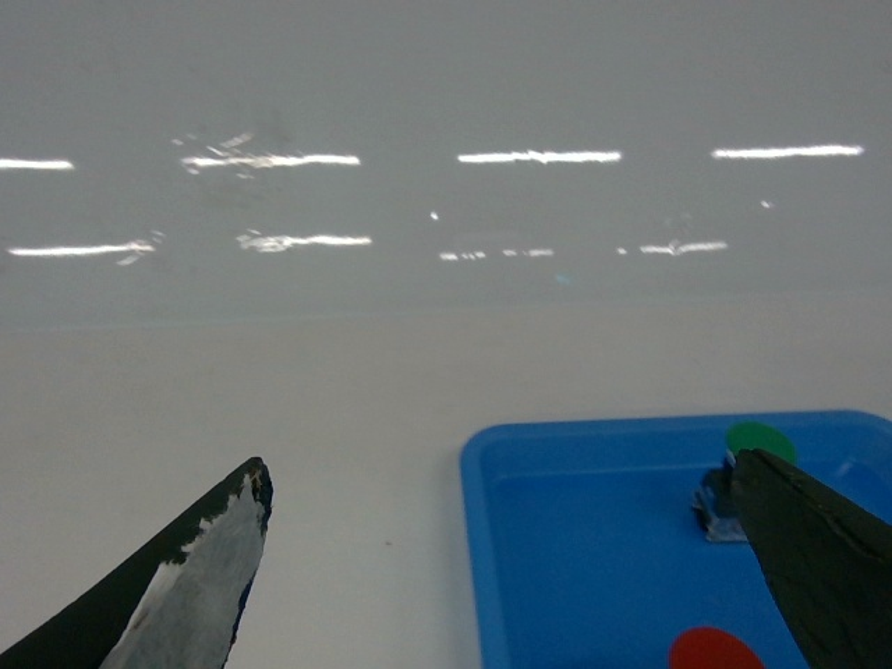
If the tray near (595, 565) were pushed sideways toward the image's middle, would it go left or right?
Answer:
left
To tow the red button near (704, 647) further from the centre of the photo, which side of it should the rope be tied to, left or right?
Answer:
right
For someone standing in front of the camera and facing it, is the red button near (704, 647) to their left or right?
Answer:
left
